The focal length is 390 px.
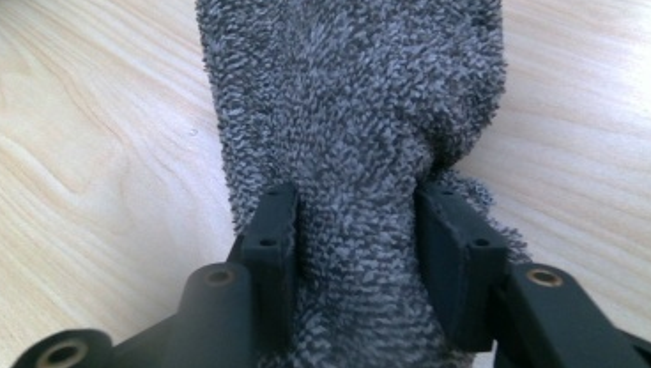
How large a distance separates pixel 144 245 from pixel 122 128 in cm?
5.9

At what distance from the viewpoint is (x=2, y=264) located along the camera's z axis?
142 mm

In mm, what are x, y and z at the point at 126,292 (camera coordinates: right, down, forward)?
(-69, 38, 131)

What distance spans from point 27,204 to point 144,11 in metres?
0.115

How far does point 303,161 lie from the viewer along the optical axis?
9.6 centimetres

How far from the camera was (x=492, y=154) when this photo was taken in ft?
0.464

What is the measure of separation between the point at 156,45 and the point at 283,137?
0.126 m

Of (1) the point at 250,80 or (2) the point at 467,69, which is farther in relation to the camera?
(1) the point at 250,80

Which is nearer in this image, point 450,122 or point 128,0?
point 450,122

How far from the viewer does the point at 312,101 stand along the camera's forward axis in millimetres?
94

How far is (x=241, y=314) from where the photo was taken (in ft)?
0.195

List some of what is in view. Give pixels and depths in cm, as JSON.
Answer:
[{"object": "fuzzy grey towel", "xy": [351, 92], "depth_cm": 8.8}]

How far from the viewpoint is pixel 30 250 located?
0.144m

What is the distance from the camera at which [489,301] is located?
72mm

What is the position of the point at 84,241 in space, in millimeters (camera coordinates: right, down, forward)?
(-91, 22, 143)

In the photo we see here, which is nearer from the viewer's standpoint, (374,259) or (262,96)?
(374,259)

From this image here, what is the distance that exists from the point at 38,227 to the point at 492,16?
0.172 m

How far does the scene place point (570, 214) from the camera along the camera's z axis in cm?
12.8
